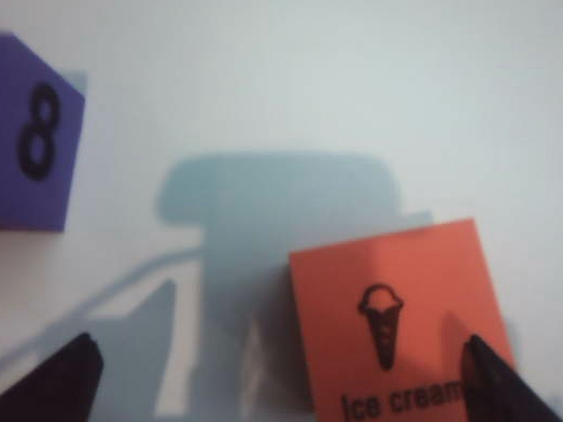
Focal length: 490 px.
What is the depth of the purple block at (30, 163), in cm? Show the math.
True size ≈ 5.4 cm
Edge pixels: (30, 50), (30, 228)
Size in pixels = 228 − 50 = 178 px
Depth = focal length × true size / size in pixels = 490 × 5.4 / 178 = 14.9 cm
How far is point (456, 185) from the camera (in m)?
0.185
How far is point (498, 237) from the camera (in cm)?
18.0
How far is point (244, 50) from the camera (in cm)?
19.4
